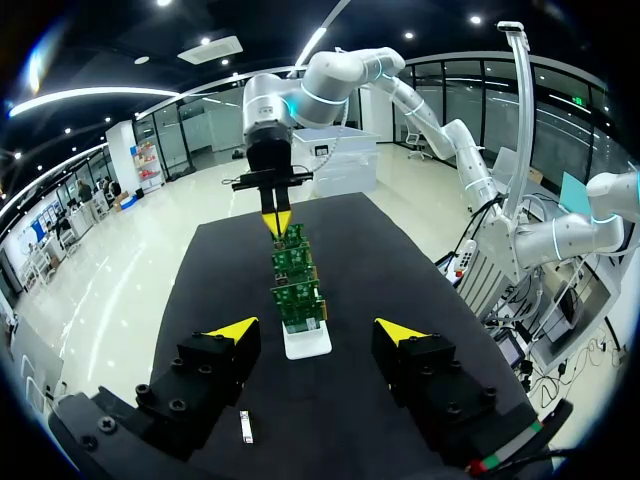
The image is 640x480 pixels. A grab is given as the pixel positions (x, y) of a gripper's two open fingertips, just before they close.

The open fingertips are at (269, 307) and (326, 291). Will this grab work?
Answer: Yes

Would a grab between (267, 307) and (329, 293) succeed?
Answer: Yes

